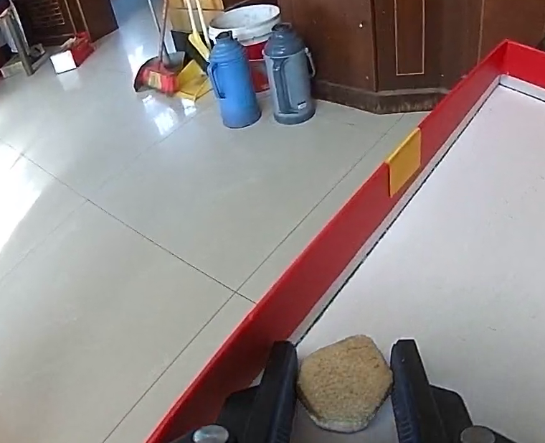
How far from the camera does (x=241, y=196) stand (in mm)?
1408

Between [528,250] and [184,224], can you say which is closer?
[528,250]

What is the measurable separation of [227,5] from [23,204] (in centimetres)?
123.9

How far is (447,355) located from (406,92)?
1562 mm

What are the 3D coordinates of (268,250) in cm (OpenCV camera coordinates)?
(-1.1, 8.1, 122.7)

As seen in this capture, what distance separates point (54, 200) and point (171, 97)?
0.748 m

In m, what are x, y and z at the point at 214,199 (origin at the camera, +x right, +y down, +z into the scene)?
(-0.188, -0.070, 1.423)

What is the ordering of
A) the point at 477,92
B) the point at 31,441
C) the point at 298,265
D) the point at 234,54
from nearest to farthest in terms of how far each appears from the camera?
the point at 298,265 → the point at 477,92 → the point at 31,441 → the point at 234,54

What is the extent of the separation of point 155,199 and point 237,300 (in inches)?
21.58

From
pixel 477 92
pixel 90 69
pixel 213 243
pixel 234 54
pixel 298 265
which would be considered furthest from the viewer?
pixel 90 69

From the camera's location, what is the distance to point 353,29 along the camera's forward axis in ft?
4.638

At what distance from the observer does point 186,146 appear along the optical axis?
65.99 inches

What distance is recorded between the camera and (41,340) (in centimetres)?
113.9

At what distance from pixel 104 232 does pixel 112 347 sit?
45.9cm

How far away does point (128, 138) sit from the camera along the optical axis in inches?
71.85

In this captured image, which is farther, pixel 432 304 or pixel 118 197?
pixel 118 197

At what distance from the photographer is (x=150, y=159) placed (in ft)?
5.489

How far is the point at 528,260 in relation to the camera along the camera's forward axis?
0.141 meters

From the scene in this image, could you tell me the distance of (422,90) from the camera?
5.002ft

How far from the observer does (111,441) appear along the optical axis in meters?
0.896

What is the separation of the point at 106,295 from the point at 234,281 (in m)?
0.392

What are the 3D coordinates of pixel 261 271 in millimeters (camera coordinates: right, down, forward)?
(-31, 134, 1180)

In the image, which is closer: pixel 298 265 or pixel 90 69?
pixel 298 265
